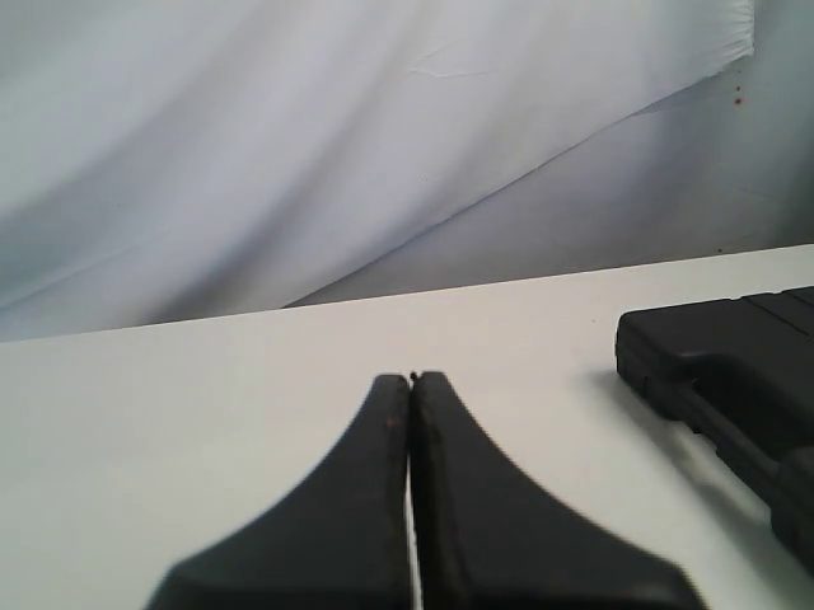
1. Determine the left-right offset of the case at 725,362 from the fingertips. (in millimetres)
right 224 mm
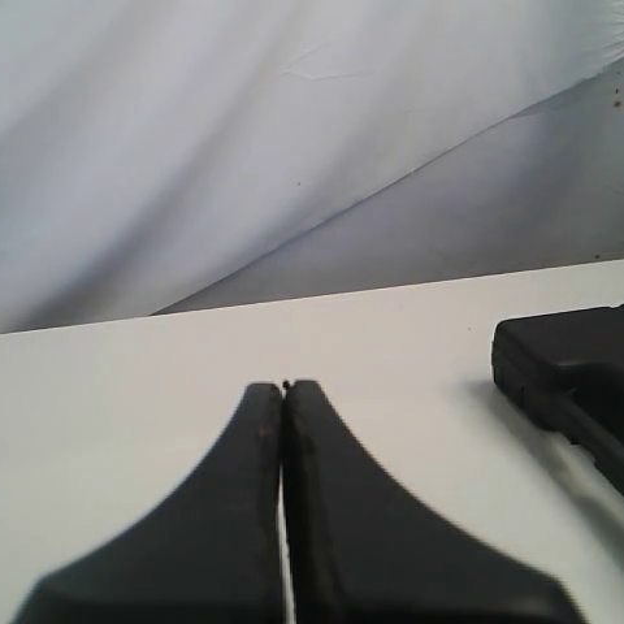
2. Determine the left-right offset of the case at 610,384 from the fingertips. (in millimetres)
right 224 mm
